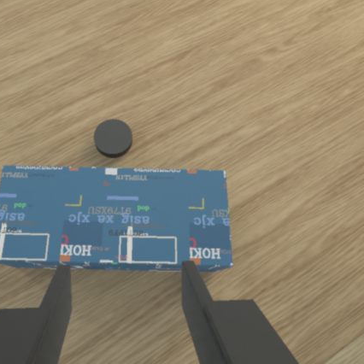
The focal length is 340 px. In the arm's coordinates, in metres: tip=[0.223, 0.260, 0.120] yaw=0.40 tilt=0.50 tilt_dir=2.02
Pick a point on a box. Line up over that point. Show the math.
Box: pixel (111, 219)
Where the gripper would land: (131, 290)
Error right in the image ≈ -0.012 m
Error up in the image ≈ 0.049 m
Image right, in the arm's axes = (cos(yaw), sin(yaw)) = (cos(0.40), sin(0.40)) = (0.921, 0.389)
Image up, in the arm's axes = (-sin(yaw), cos(yaw)) = (-0.389, 0.921)
Move = error right × image right + error up × image up = -0.012 × (0.921, 0.389) + 0.049 × (-0.389, 0.921) = (-0.030, 0.040) m
Goal = tip + move = (0.223, 0.260) + (-0.030, 0.040) = (0.193, 0.300) m
Distance to move = √((-0.030)² + 0.040²) = 0.050 m
Lined up before moving (within 0.02 m)? 0.050 ≥ 0.02, so no
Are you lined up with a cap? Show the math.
Cap: pixel (113, 139)
Where the gripper would land: (131, 290)
Error right in the image ≈ -0.013 m
Error up in the image ≈ 0.138 m
Image right, in the arm's axes = (cos(yaw), sin(yaw)) = (cos(0.40), sin(0.40)) = (0.921, 0.389)
Image up, in the arm's axes = (-sin(yaw), cos(yaw)) = (-0.389, 0.921)
Move = error right × image right + error up × image up = -0.013 × (0.921, 0.389) + 0.138 × (-0.389, 0.921) = (-0.066, 0.122) m
Goal = tip + move = (0.223, 0.260) + (-0.066, 0.122) = (0.157, 0.382) m
Distance to move = √((-0.066)² + 0.122²) = 0.139 m
Lined up (within 0.02 m)? 0.139 ≥ 0.02, so no
